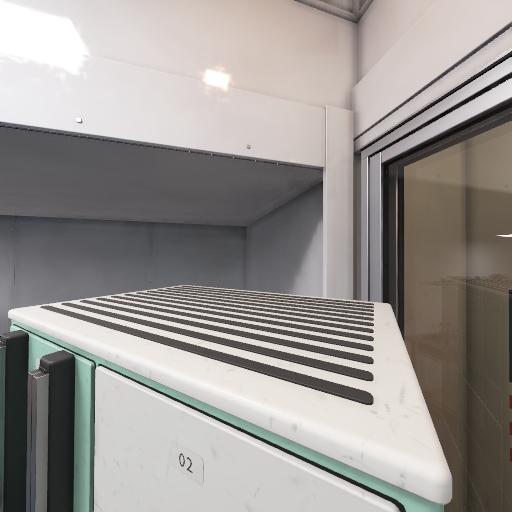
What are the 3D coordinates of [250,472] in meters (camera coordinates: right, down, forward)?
(-0.003, 0.130, 0.129)

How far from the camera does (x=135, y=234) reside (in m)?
1.75

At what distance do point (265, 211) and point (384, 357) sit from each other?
1235 mm

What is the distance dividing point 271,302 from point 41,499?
13.66 inches

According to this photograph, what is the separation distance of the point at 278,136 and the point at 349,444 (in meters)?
0.72

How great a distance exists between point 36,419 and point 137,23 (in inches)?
33.86

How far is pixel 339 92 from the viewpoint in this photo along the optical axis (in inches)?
29.22

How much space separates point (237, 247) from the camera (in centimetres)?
198.9

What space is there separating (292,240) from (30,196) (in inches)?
51.46

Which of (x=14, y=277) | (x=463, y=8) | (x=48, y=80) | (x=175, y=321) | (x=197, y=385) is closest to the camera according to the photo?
(x=197, y=385)

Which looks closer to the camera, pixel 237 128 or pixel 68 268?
pixel 237 128

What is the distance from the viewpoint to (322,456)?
113mm

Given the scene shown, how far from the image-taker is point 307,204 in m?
0.93

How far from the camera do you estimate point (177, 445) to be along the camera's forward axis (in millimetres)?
158

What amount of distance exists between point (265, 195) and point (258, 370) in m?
0.93

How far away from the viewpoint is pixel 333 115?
70.9 centimetres

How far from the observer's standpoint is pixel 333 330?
0.25 meters

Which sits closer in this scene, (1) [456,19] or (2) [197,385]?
(2) [197,385]

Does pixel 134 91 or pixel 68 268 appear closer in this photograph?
pixel 134 91

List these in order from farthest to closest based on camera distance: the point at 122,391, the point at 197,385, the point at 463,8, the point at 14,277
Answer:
the point at 14,277 > the point at 463,8 > the point at 122,391 > the point at 197,385

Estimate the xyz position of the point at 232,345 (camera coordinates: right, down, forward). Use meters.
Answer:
(-0.023, 0.087, 0.208)

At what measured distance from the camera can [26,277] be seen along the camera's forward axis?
1556 millimetres

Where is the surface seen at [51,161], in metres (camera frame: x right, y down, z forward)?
(-0.635, -0.293, 0.666)
